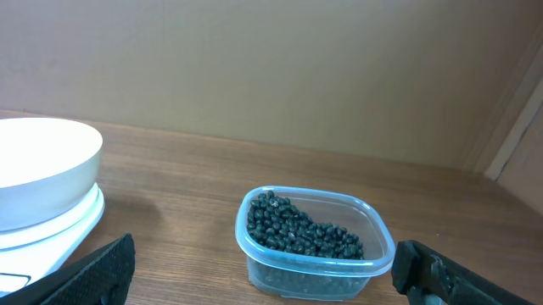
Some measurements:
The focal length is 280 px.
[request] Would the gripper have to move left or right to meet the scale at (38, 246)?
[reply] left
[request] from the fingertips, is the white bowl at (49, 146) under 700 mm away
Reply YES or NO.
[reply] YES
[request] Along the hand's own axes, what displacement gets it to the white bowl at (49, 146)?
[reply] 289 mm left, 71 mm down and 253 mm forward
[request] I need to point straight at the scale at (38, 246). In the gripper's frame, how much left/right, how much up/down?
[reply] 232 mm left and 128 mm down
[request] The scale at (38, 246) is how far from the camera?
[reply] 273 mm
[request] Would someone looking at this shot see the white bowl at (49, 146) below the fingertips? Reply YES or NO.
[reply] NO
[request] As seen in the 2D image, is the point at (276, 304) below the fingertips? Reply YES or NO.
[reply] YES
